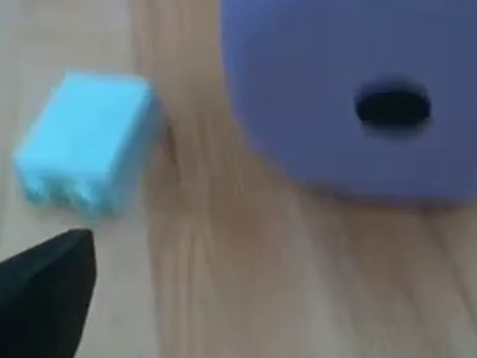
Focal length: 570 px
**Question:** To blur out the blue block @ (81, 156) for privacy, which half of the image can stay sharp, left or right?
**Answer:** Right

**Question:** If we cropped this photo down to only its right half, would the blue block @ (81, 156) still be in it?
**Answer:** No

